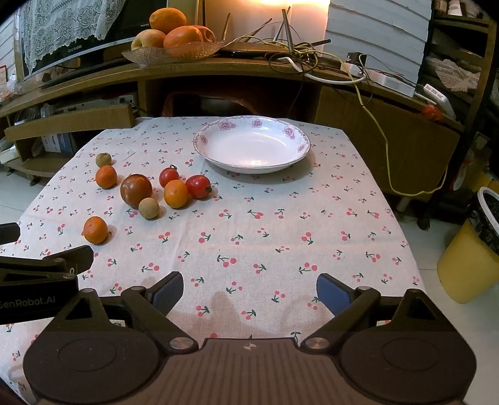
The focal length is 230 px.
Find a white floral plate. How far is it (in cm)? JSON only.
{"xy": [243, 144], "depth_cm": 37.9}
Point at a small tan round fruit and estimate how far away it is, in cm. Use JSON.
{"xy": [148, 207], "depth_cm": 25.0}
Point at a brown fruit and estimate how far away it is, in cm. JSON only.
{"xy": [136, 187], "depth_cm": 25.3}
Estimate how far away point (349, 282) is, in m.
0.208
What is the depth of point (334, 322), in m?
0.066
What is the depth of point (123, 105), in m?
0.410
